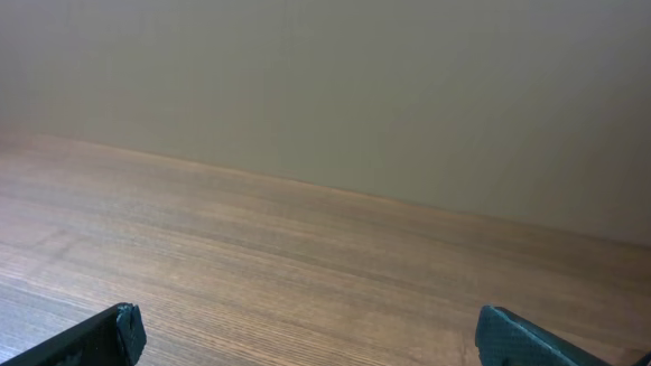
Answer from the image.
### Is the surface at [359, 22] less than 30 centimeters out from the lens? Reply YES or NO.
NO.

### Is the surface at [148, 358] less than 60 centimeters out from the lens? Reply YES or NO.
YES.

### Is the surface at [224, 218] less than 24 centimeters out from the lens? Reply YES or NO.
NO.

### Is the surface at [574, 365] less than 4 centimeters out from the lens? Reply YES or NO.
NO.

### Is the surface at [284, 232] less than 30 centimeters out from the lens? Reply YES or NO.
NO.

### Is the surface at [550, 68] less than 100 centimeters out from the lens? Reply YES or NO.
YES.

